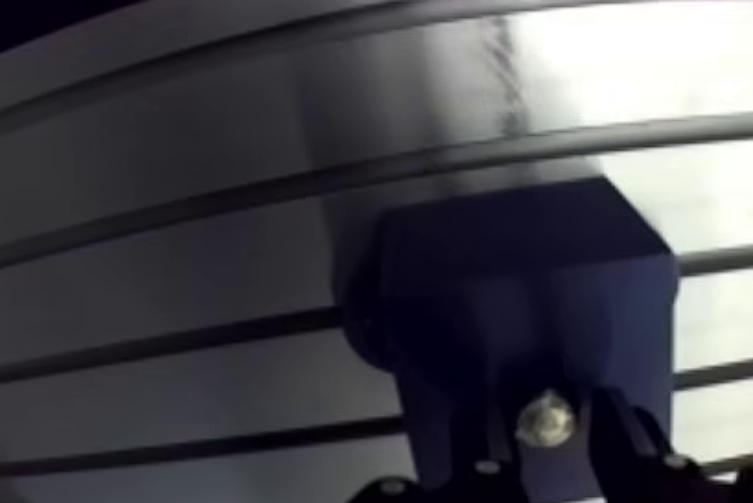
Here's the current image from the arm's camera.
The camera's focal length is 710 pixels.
Input: Camera-to-bolt range?
Output: Maybe 0.180 m.
Input: How far into the scene is the blue block, counting from the camera?
Output: Approximately 0.173 m.
Input: teleop here, will the bolt fit between the pads at 0.03 m open? Yes or no?
Output: yes
